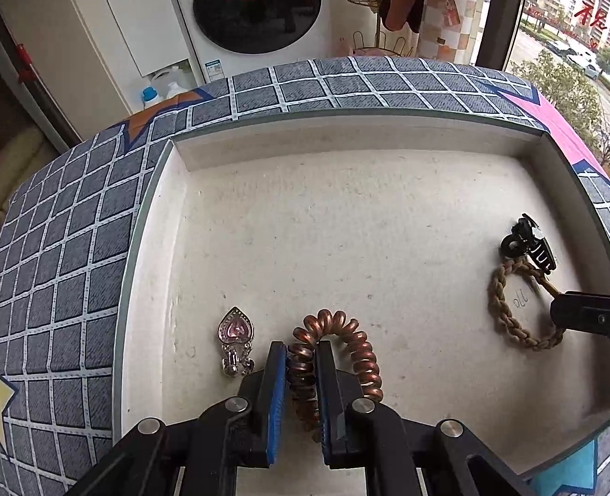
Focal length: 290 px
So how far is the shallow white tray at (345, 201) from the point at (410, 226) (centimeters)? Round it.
~4 cm
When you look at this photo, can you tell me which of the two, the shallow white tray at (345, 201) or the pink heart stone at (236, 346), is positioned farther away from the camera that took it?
The shallow white tray
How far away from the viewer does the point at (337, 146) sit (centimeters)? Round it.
~19 cm
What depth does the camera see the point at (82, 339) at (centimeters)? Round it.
~14 cm
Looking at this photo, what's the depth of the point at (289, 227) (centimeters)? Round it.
~16 cm
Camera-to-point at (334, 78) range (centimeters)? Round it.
~25 cm
